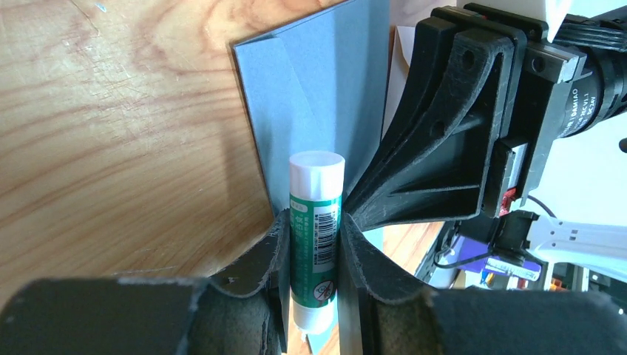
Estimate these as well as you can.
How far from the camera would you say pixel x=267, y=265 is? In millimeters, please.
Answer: About 86 millimeters
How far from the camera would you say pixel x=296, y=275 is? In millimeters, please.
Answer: About 124 millimeters
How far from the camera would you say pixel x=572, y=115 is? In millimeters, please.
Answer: About 154 millimeters
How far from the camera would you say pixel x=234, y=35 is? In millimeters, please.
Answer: About 101 millimeters
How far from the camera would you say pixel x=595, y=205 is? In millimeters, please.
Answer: About 746 millimeters
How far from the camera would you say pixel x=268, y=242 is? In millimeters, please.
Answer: About 104 millimeters
